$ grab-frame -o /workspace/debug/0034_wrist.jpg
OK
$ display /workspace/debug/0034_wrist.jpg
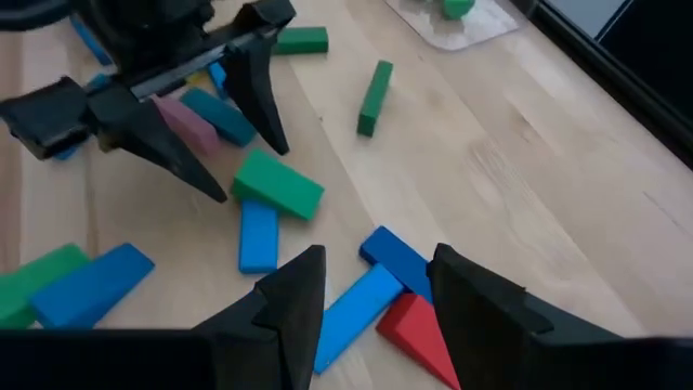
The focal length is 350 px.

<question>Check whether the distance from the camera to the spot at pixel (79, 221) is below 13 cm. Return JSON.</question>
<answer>{"value": false}</answer>
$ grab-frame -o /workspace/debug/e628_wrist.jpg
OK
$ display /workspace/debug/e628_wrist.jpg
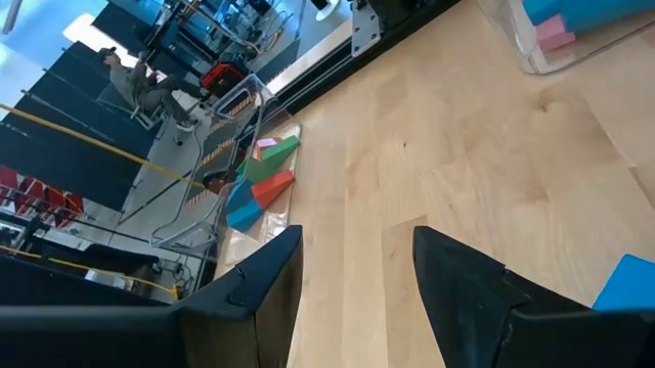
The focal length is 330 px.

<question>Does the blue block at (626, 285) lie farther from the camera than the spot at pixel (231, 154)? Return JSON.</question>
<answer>{"value": false}</answer>
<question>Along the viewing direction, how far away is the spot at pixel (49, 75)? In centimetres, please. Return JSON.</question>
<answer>{"value_cm": 347.6}</answer>
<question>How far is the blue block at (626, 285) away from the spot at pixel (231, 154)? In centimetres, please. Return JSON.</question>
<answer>{"value_cm": 54.2}</answer>
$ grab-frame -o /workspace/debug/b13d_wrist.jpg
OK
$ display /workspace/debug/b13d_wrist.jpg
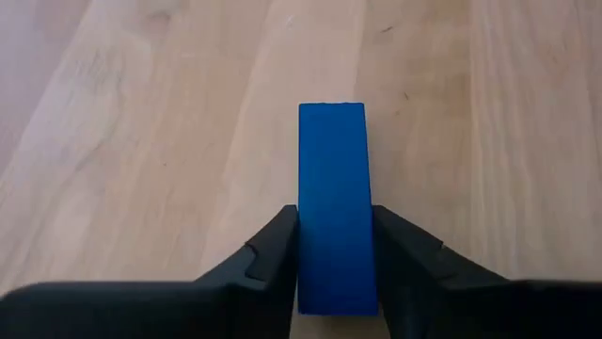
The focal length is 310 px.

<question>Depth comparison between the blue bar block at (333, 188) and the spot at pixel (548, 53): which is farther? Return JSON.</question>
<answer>{"value": "spot at pixel (548, 53)"}</answer>
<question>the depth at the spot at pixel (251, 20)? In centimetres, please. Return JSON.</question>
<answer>{"value_cm": 14.4}</answer>
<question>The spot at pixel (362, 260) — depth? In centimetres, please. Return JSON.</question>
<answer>{"value_cm": 9.2}</answer>
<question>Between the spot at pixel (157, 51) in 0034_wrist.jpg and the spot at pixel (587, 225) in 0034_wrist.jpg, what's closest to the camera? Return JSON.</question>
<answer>{"value": "spot at pixel (157, 51) in 0034_wrist.jpg"}</answer>
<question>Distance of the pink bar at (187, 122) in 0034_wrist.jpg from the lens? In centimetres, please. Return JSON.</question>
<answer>{"value_cm": 27.3}</answer>
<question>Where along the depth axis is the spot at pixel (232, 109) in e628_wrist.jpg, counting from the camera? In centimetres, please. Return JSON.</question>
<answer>{"value_cm": 56.9}</answer>
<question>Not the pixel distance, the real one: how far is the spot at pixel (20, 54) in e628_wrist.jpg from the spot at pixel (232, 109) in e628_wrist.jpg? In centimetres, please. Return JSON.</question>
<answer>{"value_cm": 425.3}</answer>
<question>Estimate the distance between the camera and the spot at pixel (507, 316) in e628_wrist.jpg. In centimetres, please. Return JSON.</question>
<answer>{"value_cm": 6.2}</answer>
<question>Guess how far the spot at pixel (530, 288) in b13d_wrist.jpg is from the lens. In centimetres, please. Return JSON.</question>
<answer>{"value_cm": 3.8}</answer>
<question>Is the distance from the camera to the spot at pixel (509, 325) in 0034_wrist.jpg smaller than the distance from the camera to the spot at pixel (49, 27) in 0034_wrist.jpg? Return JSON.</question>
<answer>{"value": true}</answer>
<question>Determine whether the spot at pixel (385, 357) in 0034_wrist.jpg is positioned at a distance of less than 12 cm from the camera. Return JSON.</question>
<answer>{"value": false}</answer>
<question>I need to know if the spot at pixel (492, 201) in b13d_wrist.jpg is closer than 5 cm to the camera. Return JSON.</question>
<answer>{"value": false}</answer>
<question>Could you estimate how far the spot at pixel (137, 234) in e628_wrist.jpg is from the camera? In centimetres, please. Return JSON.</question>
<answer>{"value_cm": 373.6}</answer>
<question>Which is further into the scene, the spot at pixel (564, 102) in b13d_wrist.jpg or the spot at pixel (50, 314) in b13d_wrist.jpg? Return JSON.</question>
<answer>{"value": "spot at pixel (564, 102) in b13d_wrist.jpg"}</answer>
